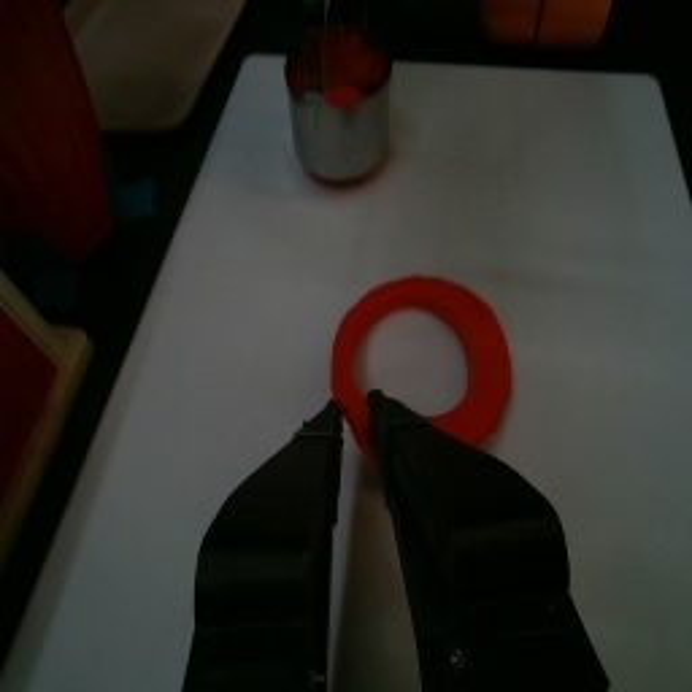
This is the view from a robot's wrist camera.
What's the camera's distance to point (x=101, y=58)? 29.3 centimetres
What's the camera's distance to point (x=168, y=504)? 16.1 centimetres
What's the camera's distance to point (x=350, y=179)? 22.1 centimetres
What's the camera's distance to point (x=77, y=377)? 18.3 centimetres
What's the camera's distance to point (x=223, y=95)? 26.5 centimetres
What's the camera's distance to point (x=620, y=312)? 18.0 centimetres
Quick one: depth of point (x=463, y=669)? 7.0 centimetres
